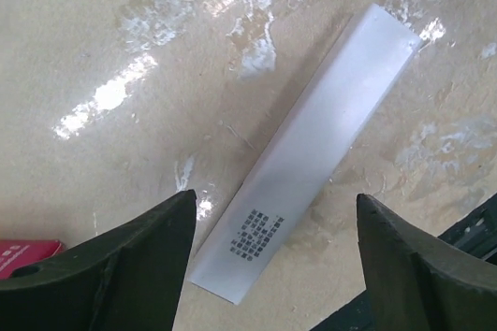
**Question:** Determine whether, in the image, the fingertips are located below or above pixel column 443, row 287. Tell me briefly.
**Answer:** The fingertips appear above pixel column 443, row 287 in the image.

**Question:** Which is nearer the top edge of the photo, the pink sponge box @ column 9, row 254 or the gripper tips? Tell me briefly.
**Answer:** The gripper tips are closer to the top edge than the pink sponge box @ column 9, row 254.

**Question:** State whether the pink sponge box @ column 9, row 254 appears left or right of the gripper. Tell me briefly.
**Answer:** Going by the photo, left.

